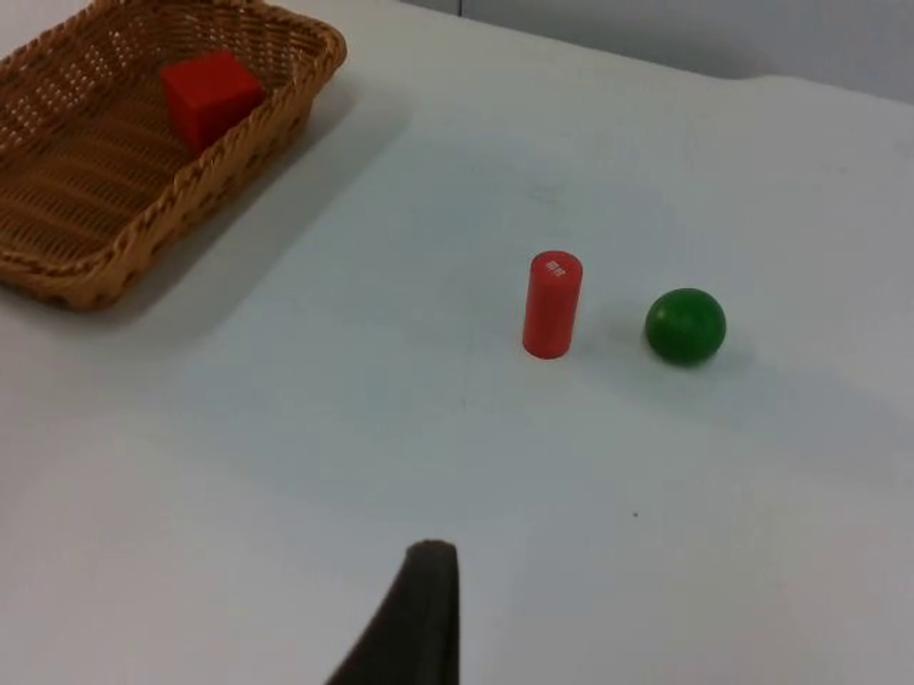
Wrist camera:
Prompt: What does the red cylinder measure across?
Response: 26 millimetres

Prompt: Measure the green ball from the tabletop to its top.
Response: 39 millimetres

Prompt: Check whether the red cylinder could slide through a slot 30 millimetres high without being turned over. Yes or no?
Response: No

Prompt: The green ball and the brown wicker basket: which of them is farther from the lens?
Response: The brown wicker basket

